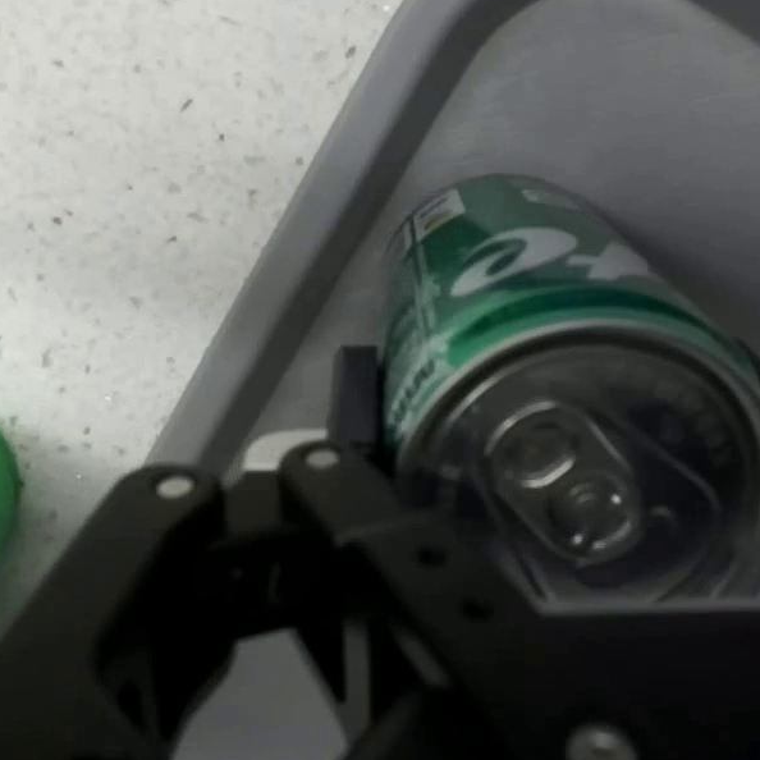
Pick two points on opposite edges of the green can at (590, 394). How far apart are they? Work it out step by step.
Actual span ≈ 4.6 cm
Endpoints: (475, 519), (682, 296)
Apparent span = √((682 − 475)² + (519 − 296)²) = 304 px
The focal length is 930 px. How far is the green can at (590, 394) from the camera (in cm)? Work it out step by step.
Depth = focal length × actual span / apparent span = 930 × 4.6 / 304 = 14.1 cm
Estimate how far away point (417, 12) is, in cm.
19.4
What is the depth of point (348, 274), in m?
0.229
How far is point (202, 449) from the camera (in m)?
0.229
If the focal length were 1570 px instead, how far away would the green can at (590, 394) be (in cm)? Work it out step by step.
Depth = focal length × actual span / apparent span = 1570 × 4.6 / 304 = 23.8 cm
